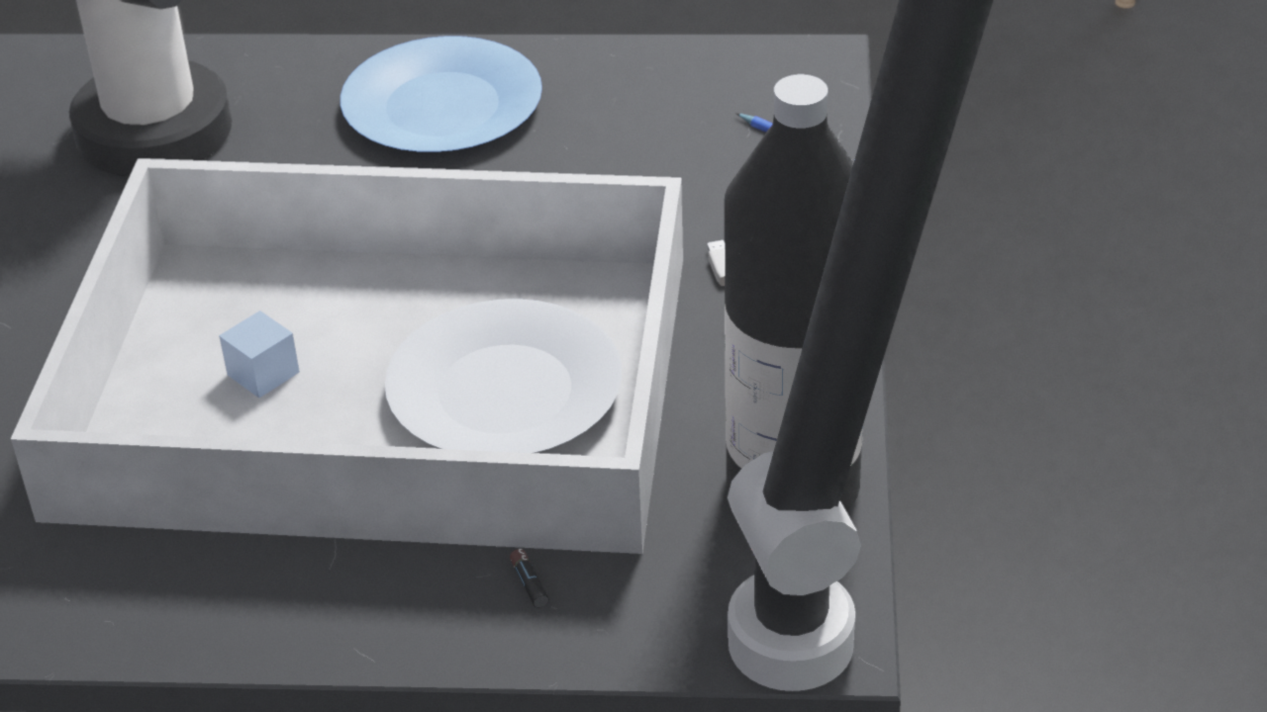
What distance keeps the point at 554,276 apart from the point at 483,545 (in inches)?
10.68

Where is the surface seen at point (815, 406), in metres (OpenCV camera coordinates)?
(0.099, 0.028, 1.206)

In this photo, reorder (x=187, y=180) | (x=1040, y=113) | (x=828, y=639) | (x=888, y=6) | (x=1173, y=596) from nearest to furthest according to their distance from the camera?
(x=828, y=639) → (x=187, y=180) → (x=1173, y=596) → (x=1040, y=113) → (x=888, y=6)

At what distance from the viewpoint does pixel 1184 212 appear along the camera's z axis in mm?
2836

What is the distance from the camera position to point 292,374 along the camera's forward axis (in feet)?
5.085

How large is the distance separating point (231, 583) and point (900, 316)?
1.428 m

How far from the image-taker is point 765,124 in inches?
69.01

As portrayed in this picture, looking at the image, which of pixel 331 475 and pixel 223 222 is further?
pixel 223 222

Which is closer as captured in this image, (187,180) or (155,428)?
(155,428)

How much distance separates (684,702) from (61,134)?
0.772 m

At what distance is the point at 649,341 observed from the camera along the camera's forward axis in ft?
4.781

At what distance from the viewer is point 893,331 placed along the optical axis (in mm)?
2679

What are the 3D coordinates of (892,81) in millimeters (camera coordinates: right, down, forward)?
(127, -135, 1089)

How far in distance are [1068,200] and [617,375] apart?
147.8 centimetres

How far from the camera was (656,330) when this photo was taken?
146.5cm

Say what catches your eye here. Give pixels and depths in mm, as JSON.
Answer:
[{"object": "plate", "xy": [440, 93], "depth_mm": 1807}]

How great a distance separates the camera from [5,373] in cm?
156.9

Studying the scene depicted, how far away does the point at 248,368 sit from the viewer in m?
1.523
